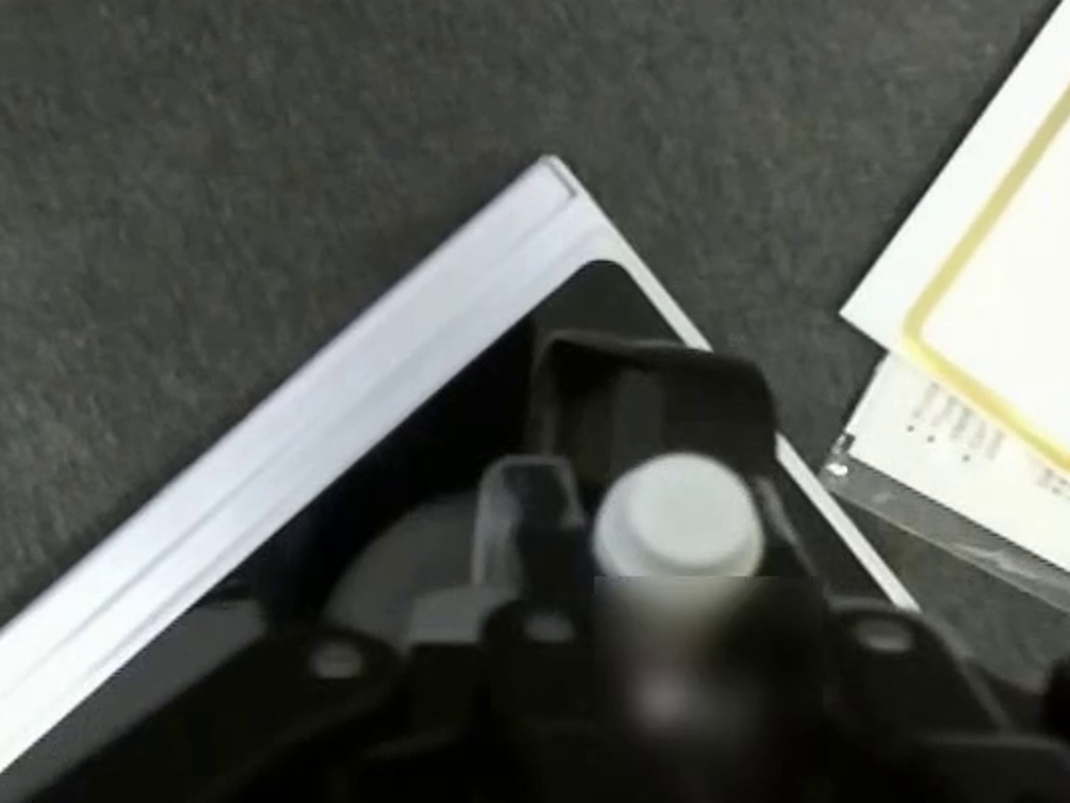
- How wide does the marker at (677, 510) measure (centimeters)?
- 1.6 centimetres.
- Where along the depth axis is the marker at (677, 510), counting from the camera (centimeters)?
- 14.3 centimetres.
